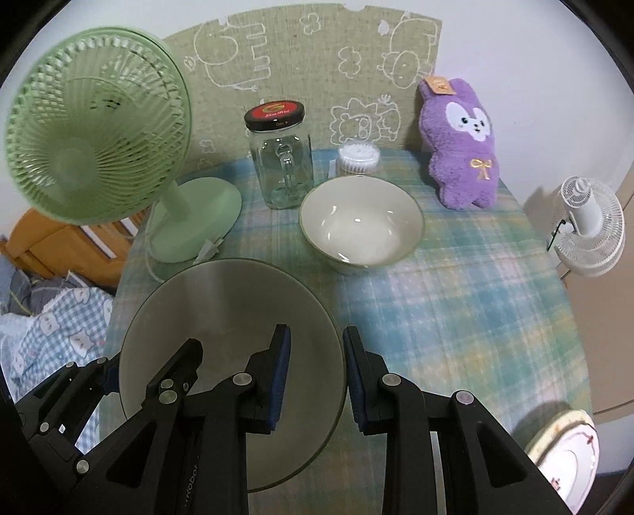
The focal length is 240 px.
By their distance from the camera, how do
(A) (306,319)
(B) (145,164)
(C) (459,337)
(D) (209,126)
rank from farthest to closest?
(D) (209,126)
(C) (459,337)
(B) (145,164)
(A) (306,319)

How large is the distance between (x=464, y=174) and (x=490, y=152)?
68 millimetres

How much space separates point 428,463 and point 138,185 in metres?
0.262

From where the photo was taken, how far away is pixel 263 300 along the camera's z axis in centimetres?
13.7

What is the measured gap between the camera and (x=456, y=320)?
0.240 meters

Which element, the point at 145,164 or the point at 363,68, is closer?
the point at 145,164

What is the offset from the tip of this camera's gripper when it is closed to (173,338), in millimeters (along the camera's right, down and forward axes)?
(-91, 6, 3)

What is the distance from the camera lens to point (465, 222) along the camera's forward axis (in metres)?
0.313

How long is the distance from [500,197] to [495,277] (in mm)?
197

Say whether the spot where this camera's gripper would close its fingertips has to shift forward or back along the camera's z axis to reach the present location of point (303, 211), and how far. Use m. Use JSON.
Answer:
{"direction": "forward", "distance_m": 0.111}

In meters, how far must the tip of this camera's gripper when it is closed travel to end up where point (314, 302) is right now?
0.025

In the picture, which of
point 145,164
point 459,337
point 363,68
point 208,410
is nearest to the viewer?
point 208,410

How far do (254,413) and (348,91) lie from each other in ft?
1.364

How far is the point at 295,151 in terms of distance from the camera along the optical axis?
25.7cm

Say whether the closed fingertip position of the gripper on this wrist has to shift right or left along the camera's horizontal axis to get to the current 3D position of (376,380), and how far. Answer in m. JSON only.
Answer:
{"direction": "right", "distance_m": 0.021}

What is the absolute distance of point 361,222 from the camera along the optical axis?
10.94 inches

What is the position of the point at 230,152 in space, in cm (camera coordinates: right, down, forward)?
(-15.3, -21.6, 38.5)

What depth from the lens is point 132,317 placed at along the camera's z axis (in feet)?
0.865

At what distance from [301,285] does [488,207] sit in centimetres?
37.7

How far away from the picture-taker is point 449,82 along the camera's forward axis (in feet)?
0.852

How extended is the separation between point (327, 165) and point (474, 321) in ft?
1.056

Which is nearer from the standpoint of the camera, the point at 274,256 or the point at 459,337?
the point at 459,337

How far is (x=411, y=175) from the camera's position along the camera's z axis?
370mm

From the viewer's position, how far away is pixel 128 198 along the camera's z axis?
0.573ft

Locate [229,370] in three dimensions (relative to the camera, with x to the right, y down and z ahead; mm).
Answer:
(-59, 68, 151)

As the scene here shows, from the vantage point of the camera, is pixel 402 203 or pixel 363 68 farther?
pixel 363 68

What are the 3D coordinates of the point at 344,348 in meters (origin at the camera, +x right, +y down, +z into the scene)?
(0.013, 0.035, 0.107)
